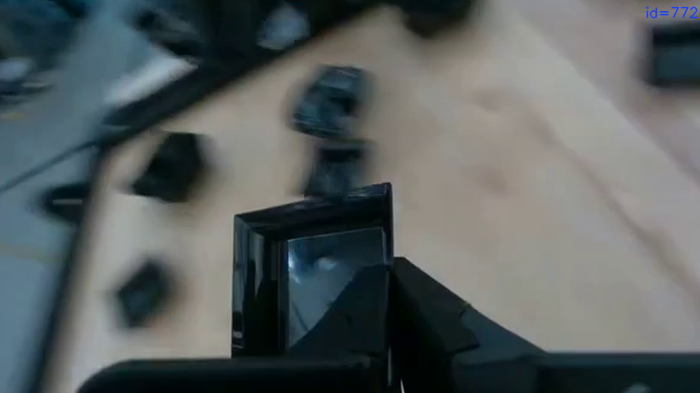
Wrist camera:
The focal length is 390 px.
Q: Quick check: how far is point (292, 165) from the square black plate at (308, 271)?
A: 27.1 cm
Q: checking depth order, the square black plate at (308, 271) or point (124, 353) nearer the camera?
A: The square black plate at (308, 271)
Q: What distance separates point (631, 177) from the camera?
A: 25.3 cm
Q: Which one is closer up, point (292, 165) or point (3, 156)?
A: Point (292, 165)
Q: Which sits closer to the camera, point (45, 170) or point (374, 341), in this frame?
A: Point (374, 341)
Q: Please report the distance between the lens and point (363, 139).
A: 36.3 cm
